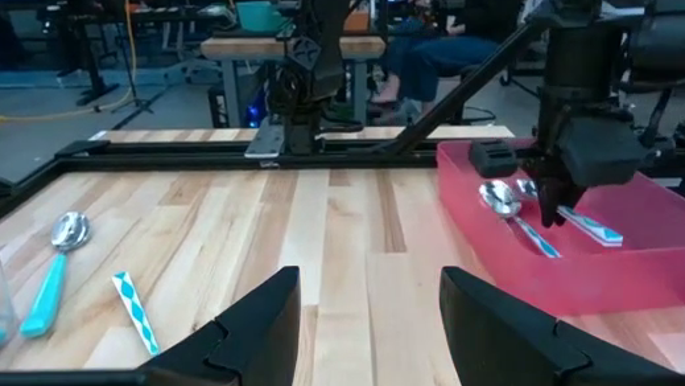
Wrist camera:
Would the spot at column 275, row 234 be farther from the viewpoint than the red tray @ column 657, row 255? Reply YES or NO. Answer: YES.
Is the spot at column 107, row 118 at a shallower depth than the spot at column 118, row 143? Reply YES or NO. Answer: NO.
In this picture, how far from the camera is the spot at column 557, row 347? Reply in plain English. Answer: 6 cm, roughly.
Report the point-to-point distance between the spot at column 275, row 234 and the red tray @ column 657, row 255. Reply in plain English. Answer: About 35 cm apart.
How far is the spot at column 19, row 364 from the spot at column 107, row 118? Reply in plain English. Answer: ~379 cm
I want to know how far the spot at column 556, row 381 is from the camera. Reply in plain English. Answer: Around 6 cm.
